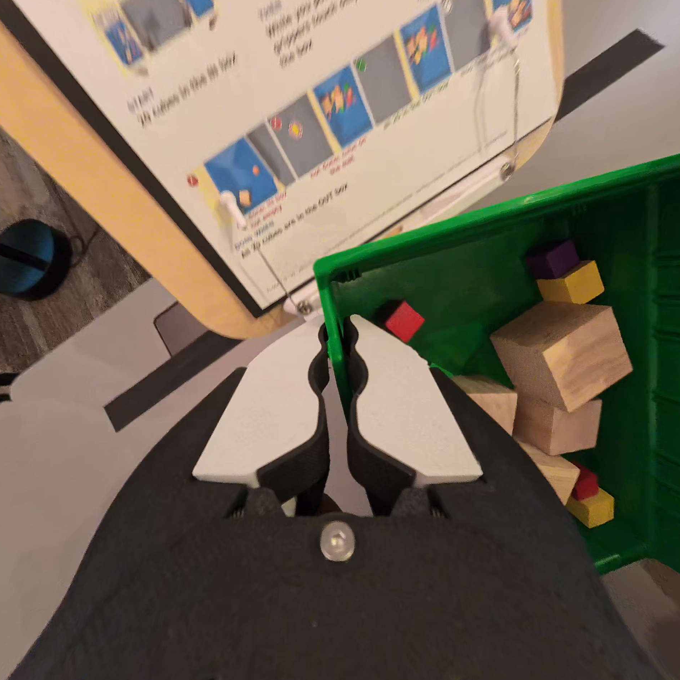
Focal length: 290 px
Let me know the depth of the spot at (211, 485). ~6.1 cm
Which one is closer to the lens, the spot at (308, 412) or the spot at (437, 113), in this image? the spot at (308, 412)
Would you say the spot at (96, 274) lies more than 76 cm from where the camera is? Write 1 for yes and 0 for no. 1
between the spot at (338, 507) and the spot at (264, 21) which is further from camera the spot at (338, 507)
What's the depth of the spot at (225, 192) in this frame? ~19.2 cm
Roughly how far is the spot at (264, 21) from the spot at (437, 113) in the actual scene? ~12.2 cm
